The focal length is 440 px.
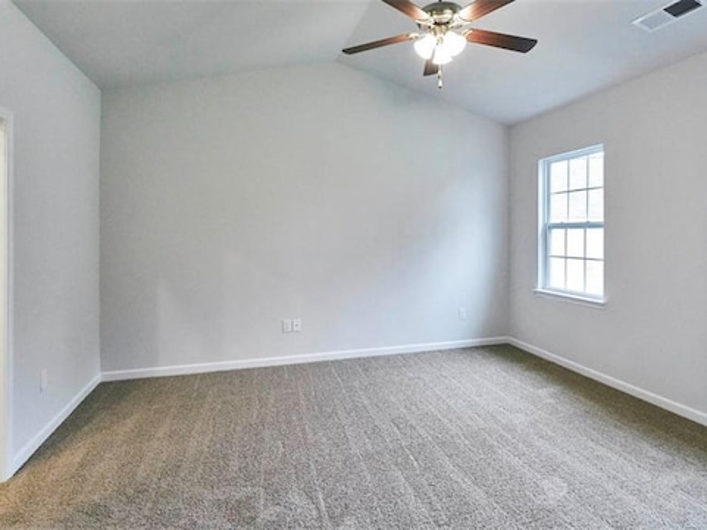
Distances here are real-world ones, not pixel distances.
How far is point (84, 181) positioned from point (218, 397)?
1983 millimetres

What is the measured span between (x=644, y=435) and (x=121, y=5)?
4.08 metres

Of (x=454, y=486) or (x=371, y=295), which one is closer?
(x=454, y=486)

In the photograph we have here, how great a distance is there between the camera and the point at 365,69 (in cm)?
444

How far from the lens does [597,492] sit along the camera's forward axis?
2.10m

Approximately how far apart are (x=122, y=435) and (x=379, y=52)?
363 centimetres

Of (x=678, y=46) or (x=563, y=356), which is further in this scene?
(x=563, y=356)

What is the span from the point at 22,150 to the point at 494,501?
311 cm

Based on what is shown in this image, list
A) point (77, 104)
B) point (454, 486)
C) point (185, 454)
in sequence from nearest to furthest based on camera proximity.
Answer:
point (454, 486), point (185, 454), point (77, 104)

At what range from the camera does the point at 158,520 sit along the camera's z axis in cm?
203

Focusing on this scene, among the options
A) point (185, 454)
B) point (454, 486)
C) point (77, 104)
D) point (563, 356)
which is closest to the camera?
point (454, 486)

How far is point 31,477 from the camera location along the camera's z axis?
2.42m

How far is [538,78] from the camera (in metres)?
3.65

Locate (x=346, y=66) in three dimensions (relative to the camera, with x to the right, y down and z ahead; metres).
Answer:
(-0.07, -1.99, 4.44)

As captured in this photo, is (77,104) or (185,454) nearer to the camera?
(185,454)

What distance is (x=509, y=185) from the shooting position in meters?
4.94

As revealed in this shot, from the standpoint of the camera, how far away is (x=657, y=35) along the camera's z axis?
8.86 feet

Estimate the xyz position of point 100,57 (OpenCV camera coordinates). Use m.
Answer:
(-1.81, -1.49, 3.29)

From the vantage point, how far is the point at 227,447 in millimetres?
2714

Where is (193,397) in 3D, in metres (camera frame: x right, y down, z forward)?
(-1.26, 1.05, 3.58)

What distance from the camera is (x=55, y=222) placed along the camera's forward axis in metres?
3.00

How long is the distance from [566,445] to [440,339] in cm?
227

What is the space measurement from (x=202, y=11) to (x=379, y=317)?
3058 mm
